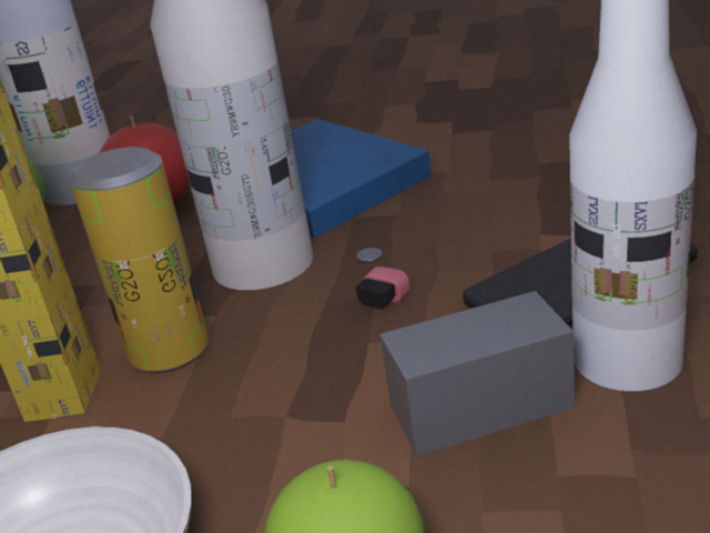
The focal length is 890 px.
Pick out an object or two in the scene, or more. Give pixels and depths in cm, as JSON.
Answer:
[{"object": "coin", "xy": [368, 255], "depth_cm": 64.8}, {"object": "block", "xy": [478, 371], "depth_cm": 44.8}, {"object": "can", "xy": [141, 258], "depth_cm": 51.5}, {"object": "plug", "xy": [383, 288], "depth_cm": 58.1}]

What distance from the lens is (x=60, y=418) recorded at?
533 millimetres

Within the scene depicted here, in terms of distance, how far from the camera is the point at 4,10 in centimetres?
72.1

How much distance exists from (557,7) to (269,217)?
27.31 inches

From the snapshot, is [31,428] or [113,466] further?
[31,428]

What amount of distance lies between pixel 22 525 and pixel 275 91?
0.994 feet

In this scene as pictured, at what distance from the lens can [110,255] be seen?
0.51 meters

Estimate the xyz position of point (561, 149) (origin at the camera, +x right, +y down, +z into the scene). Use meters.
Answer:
(0.178, -0.101, 0.767)

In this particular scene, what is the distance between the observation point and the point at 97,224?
1.658ft

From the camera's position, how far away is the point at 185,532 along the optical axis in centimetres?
39.1

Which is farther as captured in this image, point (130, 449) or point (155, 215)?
point (155, 215)

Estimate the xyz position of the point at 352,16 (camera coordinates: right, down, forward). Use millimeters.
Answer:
(-4, -350, 1247)

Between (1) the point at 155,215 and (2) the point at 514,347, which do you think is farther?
(1) the point at 155,215

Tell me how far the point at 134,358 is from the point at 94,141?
12.24 inches

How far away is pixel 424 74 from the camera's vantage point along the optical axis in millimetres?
987

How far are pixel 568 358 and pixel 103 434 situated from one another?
0.24 metres

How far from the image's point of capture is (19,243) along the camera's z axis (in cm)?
47.4

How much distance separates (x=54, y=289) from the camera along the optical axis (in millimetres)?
511
